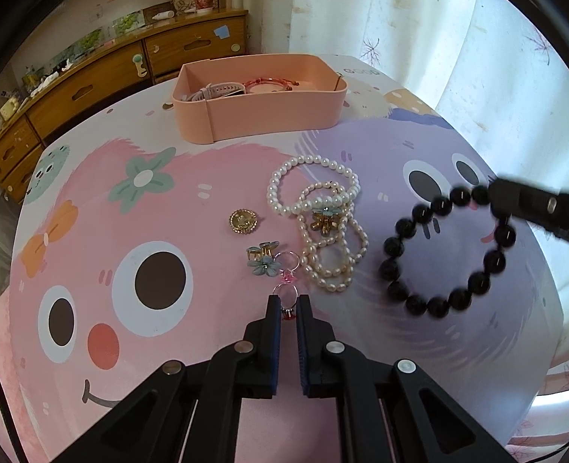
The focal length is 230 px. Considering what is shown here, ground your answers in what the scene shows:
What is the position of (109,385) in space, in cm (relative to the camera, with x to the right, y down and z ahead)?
(-12.2, 10.4, 9.7)

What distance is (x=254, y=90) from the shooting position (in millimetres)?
260

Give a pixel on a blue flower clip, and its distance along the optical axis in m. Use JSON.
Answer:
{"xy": [263, 262], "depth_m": 0.147}

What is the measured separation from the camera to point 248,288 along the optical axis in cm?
14.1

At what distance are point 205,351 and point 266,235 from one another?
8.7 centimetres

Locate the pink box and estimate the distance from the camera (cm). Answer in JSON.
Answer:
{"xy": [263, 114], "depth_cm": 19.3}

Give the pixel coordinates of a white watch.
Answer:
(219, 91)

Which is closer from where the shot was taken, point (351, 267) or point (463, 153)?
point (351, 267)

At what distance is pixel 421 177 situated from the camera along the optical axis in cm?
20.2

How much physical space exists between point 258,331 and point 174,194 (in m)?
0.137

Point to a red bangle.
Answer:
(266, 84)

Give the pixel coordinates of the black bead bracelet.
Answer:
[446,253]

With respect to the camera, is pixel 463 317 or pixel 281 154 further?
pixel 281 154

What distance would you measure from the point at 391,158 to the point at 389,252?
110 millimetres

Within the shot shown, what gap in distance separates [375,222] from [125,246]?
0.646 ft

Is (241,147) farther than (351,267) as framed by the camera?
Yes

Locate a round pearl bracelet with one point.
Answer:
[311, 185]

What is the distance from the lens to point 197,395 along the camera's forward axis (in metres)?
0.060

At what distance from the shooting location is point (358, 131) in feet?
0.749

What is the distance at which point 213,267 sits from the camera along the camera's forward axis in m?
0.146

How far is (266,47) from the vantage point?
0.529 metres

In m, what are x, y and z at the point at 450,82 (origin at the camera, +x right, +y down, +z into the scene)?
(0.259, -0.240, 0.235)

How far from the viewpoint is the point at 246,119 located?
7.67 inches
